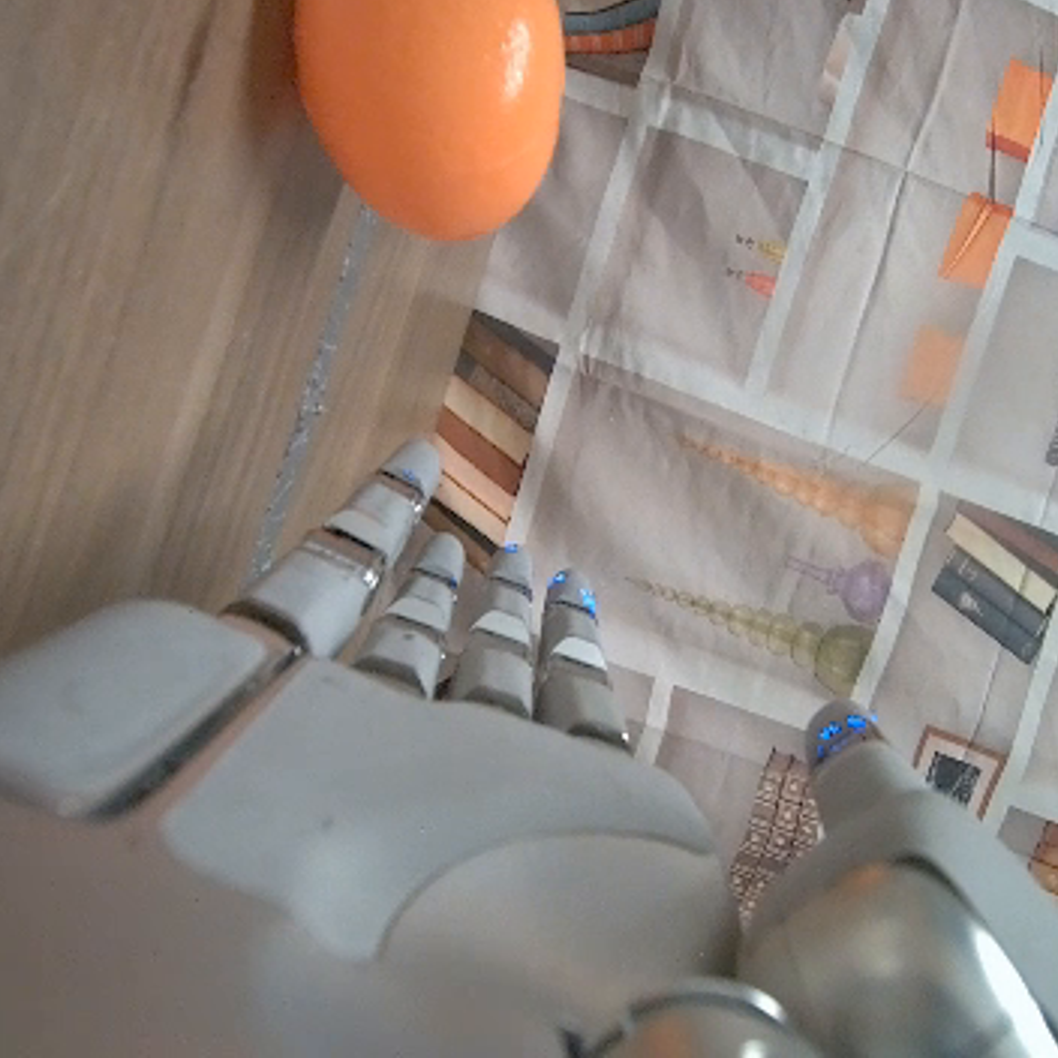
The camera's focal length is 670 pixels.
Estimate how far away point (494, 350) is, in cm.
53.2
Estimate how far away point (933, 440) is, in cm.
54.4
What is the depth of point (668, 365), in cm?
53.5
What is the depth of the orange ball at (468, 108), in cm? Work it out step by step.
True size ≈ 6.6 cm
Edges: (308, 108), (560, 108)
Size in the image = 560 − 308 = 252 px
Depth = focal length × true size ÷ size in the image = 670 × 6.6 ÷ 252 = 17.5 cm
